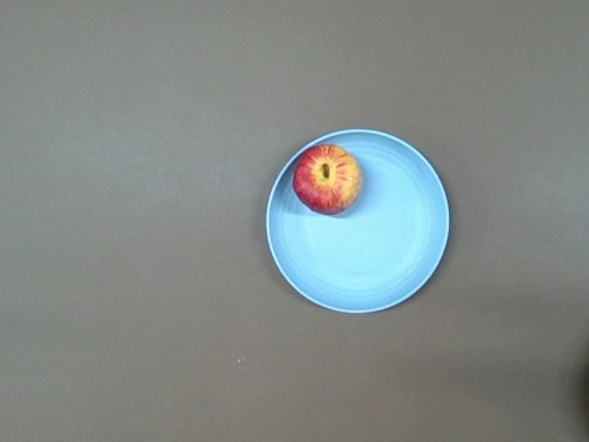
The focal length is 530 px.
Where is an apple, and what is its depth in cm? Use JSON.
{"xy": [328, 176], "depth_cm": 53.5}
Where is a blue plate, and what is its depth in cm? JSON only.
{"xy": [361, 260], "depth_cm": 60.1}
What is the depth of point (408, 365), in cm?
62.1
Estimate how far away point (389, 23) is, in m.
0.568
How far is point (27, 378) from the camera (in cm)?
64.7
